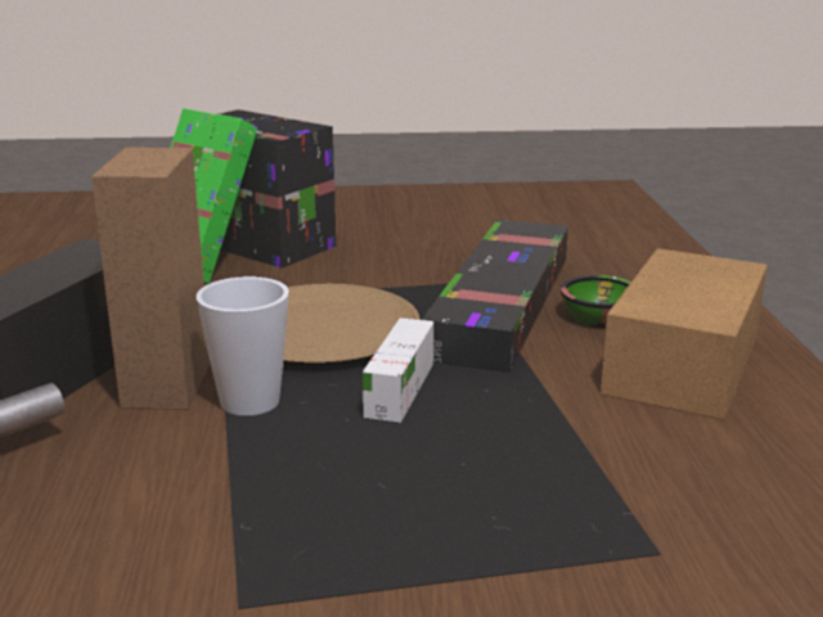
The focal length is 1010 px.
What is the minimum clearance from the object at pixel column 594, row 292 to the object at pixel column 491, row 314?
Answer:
0.6 inches.
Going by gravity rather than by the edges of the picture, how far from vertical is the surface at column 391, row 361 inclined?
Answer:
90 degrees.
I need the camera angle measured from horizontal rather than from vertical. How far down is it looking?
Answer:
23 degrees.
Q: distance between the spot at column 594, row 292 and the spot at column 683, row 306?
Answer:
6.1 inches.
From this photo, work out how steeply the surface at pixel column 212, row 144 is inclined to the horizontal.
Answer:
61 degrees.
